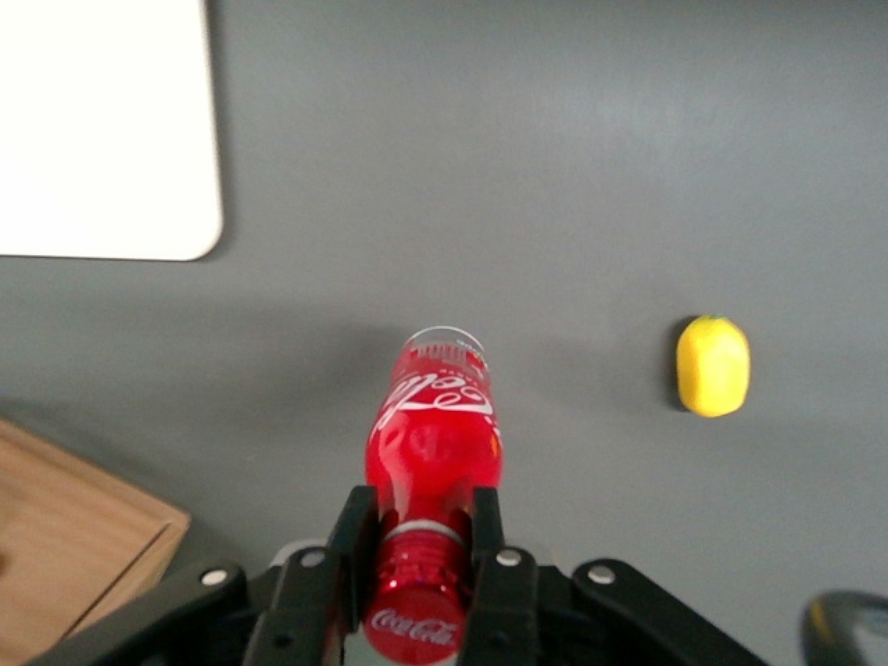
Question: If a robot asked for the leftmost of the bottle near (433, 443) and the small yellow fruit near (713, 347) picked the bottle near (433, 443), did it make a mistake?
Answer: No

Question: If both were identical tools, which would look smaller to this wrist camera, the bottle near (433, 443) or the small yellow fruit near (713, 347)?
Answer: The small yellow fruit

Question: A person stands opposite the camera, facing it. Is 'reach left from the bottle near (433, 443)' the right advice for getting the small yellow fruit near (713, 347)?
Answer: Yes

